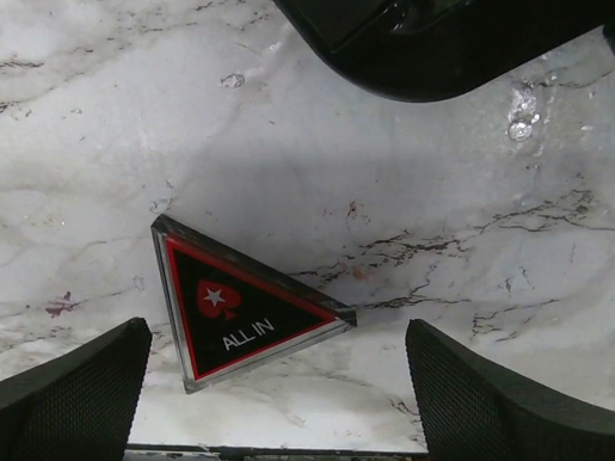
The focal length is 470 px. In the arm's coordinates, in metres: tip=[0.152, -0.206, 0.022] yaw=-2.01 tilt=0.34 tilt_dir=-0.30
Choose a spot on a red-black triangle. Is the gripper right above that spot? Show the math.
Red-black triangle: at (239, 317)
Spot straight below the gripper: (277, 318)
Offset right in the image ≈ -0.013 m
Offset up in the image ≈ 0.001 m
Image right, in the arm's axes = (cos(yaw), sin(yaw)) = (cos(-2.01), sin(-2.01)) = (-0.425, -0.905)
Image up, in the arm's axes = (-sin(yaw), cos(yaw)) = (0.905, -0.425)
Move = offset right * image right + offset up * image up = -0.013 * (-0.425, -0.905) + 0.001 * (0.905, -0.425) = (0.006, 0.011) m
New position = tip + move = (0.152, -0.206) + (0.006, 0.011) = (0.158, -0.195) m
Length of the move = sqrt(0.006^2 + 0.011^2) = 0.013 m
Lined up (within 0.02 m)? 0.013 < 0.02, so yes
